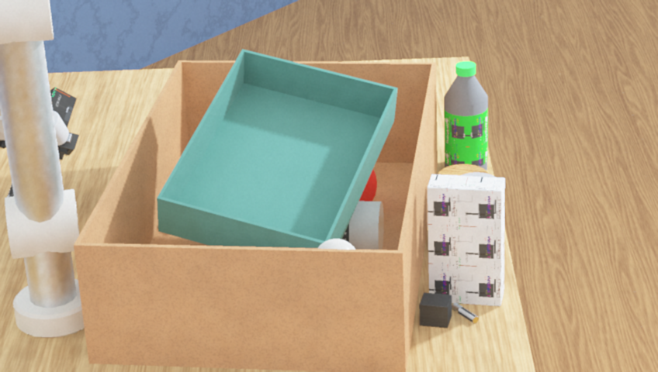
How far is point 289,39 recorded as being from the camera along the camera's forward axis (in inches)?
209.75

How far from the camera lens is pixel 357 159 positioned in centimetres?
217.1

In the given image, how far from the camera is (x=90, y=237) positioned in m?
1.945

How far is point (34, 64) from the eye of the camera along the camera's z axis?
184.8 centimetres

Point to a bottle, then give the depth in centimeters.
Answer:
(465, 119), 235.8 centimeters

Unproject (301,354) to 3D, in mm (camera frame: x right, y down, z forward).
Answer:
(-34, 208, 1925)

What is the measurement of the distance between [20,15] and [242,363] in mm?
506

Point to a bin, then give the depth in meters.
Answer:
(277, 156), 2.167 meters

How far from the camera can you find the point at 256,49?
17.245ft

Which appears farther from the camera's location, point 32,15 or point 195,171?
point 195,171

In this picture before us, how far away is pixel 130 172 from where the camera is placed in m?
2.132

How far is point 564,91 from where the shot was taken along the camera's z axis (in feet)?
15.812

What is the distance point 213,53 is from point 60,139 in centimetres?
300.9

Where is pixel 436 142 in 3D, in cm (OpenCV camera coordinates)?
(16.6, -6.8, 241.4)

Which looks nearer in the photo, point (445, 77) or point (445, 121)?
point (445, 121)

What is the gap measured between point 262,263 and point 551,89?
308.9cm

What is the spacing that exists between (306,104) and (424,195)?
220 mm

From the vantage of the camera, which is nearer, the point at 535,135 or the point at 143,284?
the point at 143,284

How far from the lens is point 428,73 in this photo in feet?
7.802
